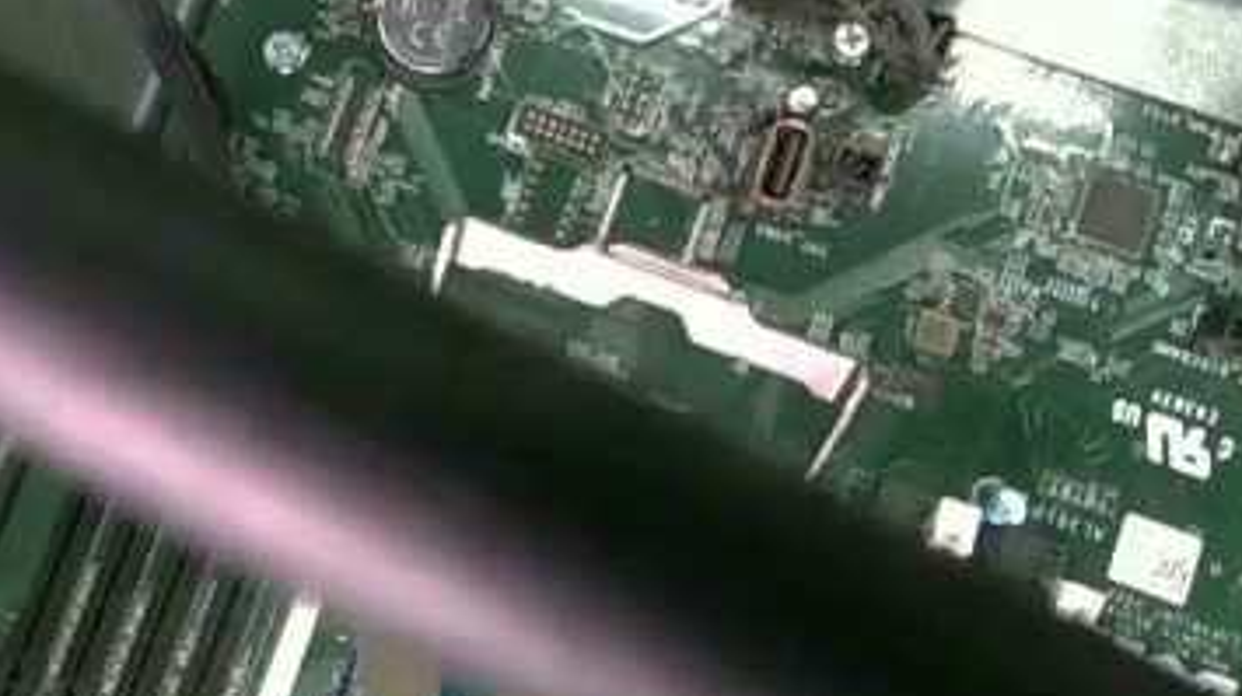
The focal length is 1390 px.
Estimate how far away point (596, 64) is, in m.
0.249
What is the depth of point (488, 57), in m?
0.250
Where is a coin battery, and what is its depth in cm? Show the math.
Position in the image: (435, 19)
Edges: (376, 22), (491, 22)
Size in pixels = 491 - 376 = 115 px
True size: about 2.1 cm
Depth = focal length * true size / size in pixels = 1390 * 2.1 / 115 = 25.4 cm
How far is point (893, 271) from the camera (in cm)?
23.9
